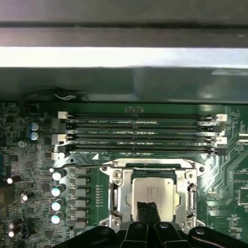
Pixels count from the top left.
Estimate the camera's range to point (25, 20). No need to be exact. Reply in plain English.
Point (25, 20) lies at roughly 2 inches from the camera.
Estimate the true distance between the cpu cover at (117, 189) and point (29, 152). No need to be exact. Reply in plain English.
Taking depth into account, the cpu cover at (117, 189) and point (29, 152) are 4 inches apart.
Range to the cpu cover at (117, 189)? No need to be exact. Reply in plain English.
The cpu cover at (117, 189) is at a depth of 8 inches.
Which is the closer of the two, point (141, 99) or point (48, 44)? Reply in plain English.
Of the two, point (141, 99) and point (48, 44), the one nearest the camera is point (48, 44).
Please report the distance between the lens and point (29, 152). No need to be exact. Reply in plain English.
Point (29, 152) has a depth from the camera of 8 inches.
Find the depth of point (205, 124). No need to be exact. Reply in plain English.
Seen from the camera, point (205, 124) lies at a depth of 8 inches.
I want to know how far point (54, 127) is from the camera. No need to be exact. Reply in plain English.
From the lens, point (54, 127) is about 8 inches away.
